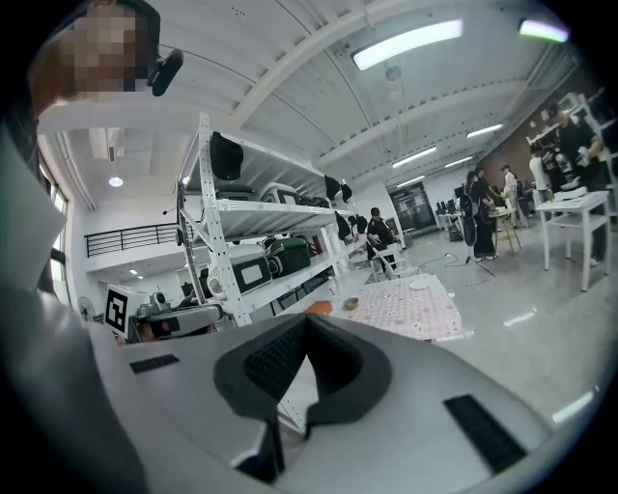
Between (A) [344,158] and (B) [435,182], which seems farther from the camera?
(B) [435,182]

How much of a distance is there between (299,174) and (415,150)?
161.98 inches

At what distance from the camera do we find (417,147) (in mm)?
3008

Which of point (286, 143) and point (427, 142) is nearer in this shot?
point (286, 143)

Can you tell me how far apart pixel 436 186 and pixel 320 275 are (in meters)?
5.735

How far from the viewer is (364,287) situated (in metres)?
1.286

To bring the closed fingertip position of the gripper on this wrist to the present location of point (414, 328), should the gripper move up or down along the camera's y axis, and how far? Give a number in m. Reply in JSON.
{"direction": "down", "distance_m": 0.342}

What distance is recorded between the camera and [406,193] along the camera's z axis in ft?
16.111

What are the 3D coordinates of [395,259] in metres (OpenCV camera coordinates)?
(1.293, 0.235, 2.011)

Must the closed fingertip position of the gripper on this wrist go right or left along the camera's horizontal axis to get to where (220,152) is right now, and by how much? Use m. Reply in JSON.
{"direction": "left", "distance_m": 0.372}

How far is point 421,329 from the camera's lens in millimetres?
503

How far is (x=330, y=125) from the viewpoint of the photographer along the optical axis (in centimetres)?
197.7

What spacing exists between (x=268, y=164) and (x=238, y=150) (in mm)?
509

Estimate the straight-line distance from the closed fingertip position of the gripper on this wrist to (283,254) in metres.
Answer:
0.821

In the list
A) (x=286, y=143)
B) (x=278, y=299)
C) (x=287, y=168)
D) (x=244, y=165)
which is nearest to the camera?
(x=244, y=165)

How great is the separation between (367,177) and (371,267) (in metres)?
3.445

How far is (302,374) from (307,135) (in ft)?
9.363

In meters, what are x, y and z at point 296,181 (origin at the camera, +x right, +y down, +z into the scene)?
(-0.139, -0.654, 1.463)

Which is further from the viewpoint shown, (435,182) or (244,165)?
(435,182)

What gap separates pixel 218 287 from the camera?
26.14 inches

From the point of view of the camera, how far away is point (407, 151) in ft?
10.617

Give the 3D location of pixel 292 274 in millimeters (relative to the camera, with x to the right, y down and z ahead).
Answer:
(-113, 195, 900)

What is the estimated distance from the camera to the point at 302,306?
132.1cm

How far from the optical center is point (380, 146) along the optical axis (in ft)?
9.290

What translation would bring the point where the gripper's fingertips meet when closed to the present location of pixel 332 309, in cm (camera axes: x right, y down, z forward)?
(17.8, 44.5, 93.0)

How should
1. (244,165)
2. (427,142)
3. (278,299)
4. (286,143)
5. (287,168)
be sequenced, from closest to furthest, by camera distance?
(244,165)
(287,168)
(278,299)
(286,143)
(427,142)

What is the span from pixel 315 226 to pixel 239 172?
1554 mm
